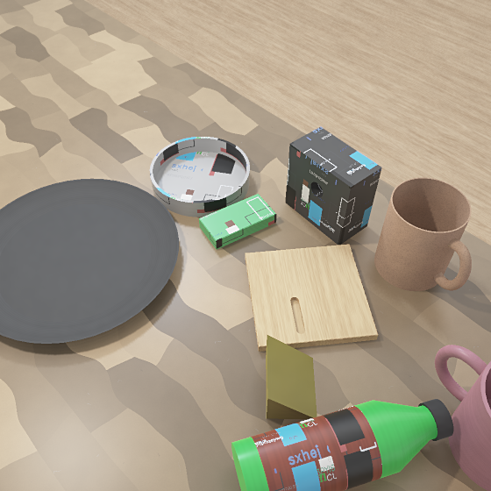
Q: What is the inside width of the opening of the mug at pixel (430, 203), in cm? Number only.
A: 7
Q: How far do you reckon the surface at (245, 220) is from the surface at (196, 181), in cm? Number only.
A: 10
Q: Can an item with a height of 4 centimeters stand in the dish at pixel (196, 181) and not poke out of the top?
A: No
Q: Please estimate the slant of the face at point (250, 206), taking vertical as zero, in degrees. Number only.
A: 90
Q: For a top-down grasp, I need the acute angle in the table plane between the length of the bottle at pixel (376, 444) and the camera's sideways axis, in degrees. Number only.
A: 17
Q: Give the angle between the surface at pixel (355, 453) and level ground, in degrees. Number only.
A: 29
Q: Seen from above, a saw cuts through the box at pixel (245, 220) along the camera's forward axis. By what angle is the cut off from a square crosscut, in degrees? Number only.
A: 31
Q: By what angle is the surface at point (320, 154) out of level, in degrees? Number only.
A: 0
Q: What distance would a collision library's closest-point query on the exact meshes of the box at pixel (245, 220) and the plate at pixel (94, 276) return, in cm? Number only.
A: 3
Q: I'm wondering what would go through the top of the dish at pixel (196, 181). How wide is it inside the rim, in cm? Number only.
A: 11
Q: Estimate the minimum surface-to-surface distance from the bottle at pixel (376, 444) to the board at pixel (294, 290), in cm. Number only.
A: 8
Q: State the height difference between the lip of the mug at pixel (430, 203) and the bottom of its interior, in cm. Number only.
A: 9
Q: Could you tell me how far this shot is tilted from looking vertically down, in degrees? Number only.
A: 41
